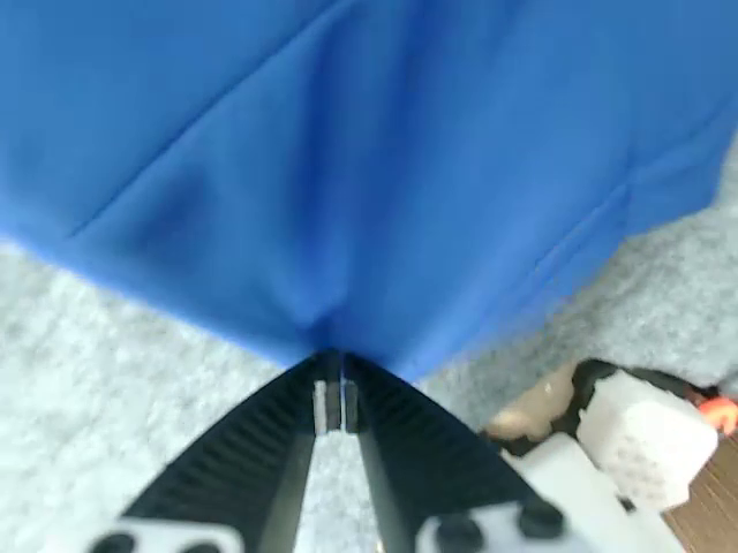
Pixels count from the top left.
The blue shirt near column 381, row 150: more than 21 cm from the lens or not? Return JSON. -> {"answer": false}
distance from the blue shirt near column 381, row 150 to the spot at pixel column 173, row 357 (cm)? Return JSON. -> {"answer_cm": 7.1}
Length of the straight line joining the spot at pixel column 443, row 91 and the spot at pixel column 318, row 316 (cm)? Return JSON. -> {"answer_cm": 5.6}
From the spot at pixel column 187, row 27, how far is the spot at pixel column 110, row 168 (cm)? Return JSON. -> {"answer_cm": 2.9}
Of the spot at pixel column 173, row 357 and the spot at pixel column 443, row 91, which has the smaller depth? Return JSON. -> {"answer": "spot at pixel column 443, row 91"}
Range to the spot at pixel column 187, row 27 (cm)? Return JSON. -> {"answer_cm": 8.8}
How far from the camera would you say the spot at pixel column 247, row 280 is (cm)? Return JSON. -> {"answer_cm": 11.4}
